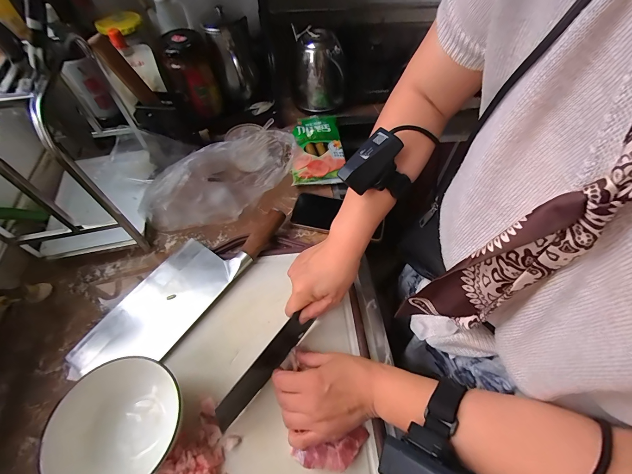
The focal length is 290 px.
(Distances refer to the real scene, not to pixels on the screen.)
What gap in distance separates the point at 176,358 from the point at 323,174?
0.380m

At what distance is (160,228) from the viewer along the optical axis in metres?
0.520

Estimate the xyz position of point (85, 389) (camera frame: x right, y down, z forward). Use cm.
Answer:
(-24.5, 16.2, 31.9)

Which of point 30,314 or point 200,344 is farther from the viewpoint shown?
point 30,314

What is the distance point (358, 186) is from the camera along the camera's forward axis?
0.309 meters

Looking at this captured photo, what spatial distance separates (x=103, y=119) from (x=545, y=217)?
0.742 m

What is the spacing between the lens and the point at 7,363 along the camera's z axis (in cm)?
40.1

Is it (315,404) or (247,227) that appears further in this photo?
(247,227)

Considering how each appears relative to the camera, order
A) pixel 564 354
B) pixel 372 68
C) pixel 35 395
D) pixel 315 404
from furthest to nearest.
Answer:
1. pixel 372 68
2. pixel 35 395
3. pixel 315 404
4. pixel 564 354

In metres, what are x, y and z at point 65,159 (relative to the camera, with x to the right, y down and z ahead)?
(-0.293, -0.091, 0.349)

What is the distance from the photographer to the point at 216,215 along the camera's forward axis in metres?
0.506

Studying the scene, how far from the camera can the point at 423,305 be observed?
0.282m

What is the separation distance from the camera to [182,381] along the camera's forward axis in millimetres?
366

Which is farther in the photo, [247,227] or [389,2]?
[389,2]

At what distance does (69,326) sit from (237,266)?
0.812ft

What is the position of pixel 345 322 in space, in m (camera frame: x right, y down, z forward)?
(0.043, 0.122, 0.417)

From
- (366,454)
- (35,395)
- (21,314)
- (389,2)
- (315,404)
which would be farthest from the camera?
(389,2)

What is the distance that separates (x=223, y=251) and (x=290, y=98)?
0.433 m

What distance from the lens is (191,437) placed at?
339mm

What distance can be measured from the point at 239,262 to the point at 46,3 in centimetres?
50.1

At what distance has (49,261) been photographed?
472 millimetres

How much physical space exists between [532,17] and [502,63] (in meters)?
0.033

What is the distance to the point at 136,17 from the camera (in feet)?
1.824
